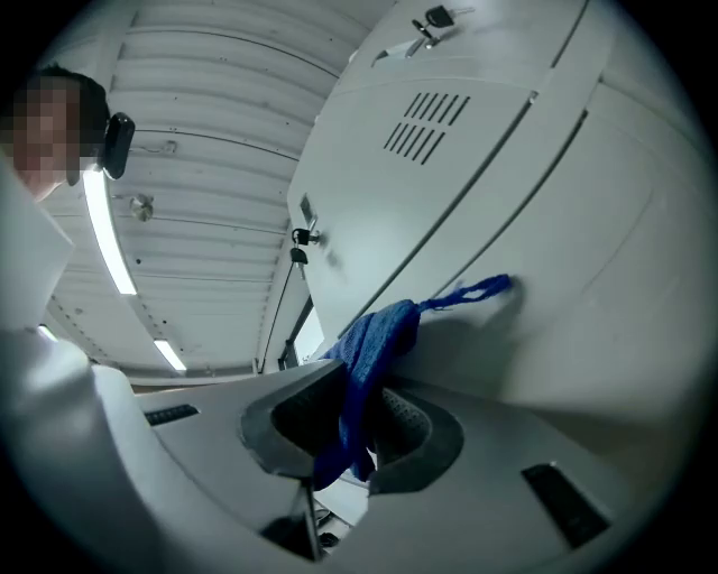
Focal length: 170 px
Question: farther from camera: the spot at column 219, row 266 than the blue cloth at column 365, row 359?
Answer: yes

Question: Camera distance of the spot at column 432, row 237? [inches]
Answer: Roughly 4.0in from the viewpoint.

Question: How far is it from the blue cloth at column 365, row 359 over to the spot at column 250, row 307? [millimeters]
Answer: The distance is about 2663mm.

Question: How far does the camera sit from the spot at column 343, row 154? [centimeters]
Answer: 19.7cm from the camera.

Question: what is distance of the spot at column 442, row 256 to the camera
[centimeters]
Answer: About 9.6cm.

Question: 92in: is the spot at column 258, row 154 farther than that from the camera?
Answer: no

